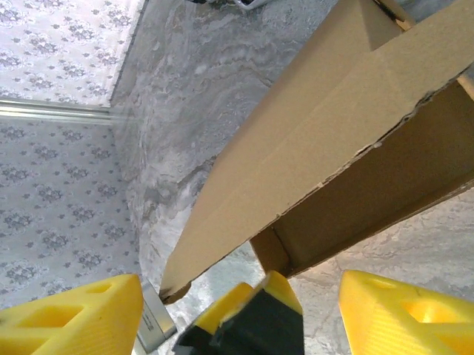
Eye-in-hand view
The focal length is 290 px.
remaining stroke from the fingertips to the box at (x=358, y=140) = 1.9 centimeters
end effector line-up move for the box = 3.7 centimeters to the right and 4.3 centimeters up
